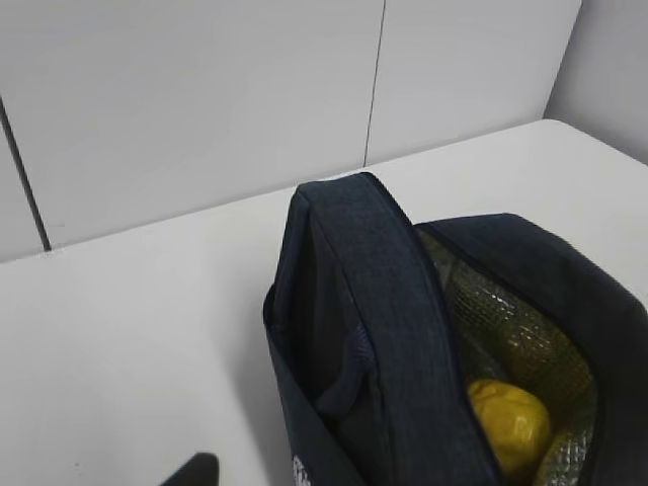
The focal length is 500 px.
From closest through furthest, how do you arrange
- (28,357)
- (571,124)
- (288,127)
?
1. (28,357)
2. (288,127)
3. (571,124)

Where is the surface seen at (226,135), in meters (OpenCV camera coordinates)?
(-0.108, -0.101, 0.532)

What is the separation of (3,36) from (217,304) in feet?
0.894

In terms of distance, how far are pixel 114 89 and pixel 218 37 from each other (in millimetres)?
107

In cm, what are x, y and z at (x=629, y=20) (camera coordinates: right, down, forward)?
(41.3, -28.5, 68.4)

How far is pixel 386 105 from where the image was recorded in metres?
0.634

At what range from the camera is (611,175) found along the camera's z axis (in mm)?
663

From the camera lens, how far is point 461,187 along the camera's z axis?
24.56 inches

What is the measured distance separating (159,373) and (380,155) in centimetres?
41.1

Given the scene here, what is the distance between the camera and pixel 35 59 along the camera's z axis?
1.342ft

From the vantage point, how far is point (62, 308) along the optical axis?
17.08 inches

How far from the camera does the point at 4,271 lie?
45.7 cm

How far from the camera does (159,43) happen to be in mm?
451

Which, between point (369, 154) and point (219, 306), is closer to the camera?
point (219, 306)

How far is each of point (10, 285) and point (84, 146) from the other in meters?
0.141

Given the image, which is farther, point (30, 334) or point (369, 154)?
point (369, 154)

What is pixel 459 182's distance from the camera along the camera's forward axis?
63.2cm

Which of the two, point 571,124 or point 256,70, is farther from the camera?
point 571,124

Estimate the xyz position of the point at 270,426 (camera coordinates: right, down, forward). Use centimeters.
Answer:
(-4.3, 15.1, 38.2)

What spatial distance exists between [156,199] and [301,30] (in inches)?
9.20

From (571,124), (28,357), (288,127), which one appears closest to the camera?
(28,357)

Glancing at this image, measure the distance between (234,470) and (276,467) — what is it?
0.100ft

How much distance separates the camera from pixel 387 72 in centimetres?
60.4
